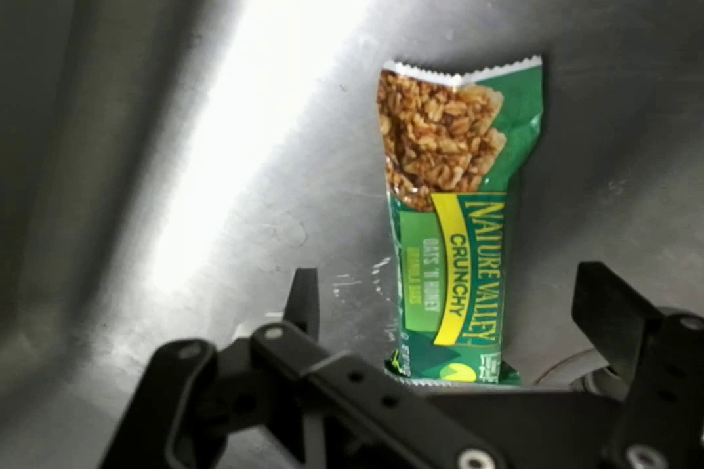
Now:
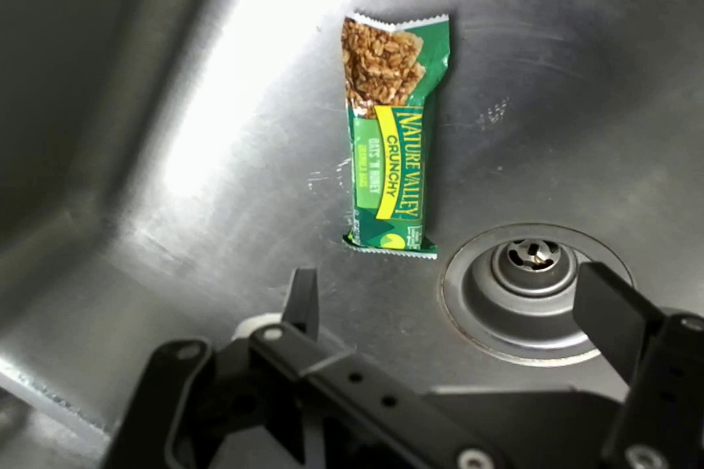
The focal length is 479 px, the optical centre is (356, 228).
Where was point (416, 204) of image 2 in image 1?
[493, 325]
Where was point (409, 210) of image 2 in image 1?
[482, 334]
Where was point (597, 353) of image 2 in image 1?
out of view
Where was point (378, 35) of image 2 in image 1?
[433, 91]
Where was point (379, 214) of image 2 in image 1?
[438, 339]
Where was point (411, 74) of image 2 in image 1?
[483, 145]
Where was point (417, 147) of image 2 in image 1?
[496, 249]
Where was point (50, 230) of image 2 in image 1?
out of view
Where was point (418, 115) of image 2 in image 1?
[499, 204]
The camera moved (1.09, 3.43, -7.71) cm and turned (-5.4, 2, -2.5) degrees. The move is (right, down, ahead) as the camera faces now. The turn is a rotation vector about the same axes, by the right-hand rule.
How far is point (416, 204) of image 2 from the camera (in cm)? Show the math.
In image 1: (493, 325)
Lens distortion: small
Corrected for the turn = (493, 325) rotated by (5.4, -2, 2.5) degrees = (470, 283)
Shift in y = 283 - 204 = 79 px
Pixels from centre = 283 - 228 = 55 px
Depth = (focal length * move down - pixels from centre * move ahead) / shift = (479 * 3.43 - 55 * (-7.71)) / 79 = (1642.97 - (-424.05)) / 79 = 2067.02 / 79 = 26.2 cm
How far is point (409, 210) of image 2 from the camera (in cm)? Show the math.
In image 1: (482, 334)
Lens distortion: small
Corrected for the turn = (482, 334) rotated by (5.4, -2, 2.5) degrees = (459, 292)
Shift in y = 292 - 210 = 82 px
Pixels from centre = 292 - 228 = 64 px
Depth = (focal length * move down - pixels from centre * move ahead) / shift = (479 * 3.43 - 64 * (-7.71)) / 82 = (1642.97 - (-493.44)) / 82 = 2136.41 / 82 = 26.1 cm
